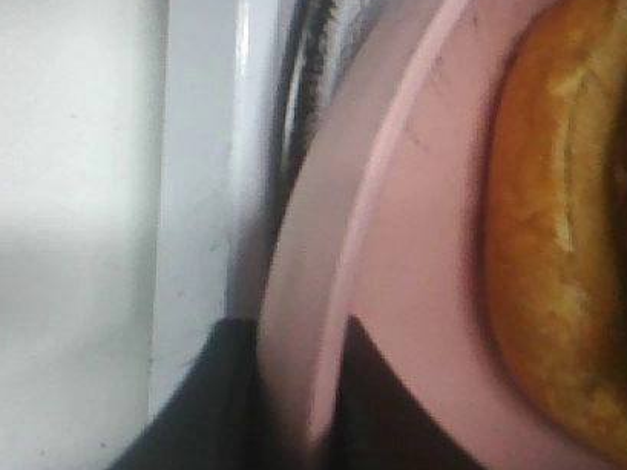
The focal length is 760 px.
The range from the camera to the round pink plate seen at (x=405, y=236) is 14 cm.
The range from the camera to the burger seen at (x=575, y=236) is 13 cm.
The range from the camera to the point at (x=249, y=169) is 13 cm.
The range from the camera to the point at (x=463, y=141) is 14 cm.
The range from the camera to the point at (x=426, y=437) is 8 cm.
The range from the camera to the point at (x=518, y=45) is 14 cm.
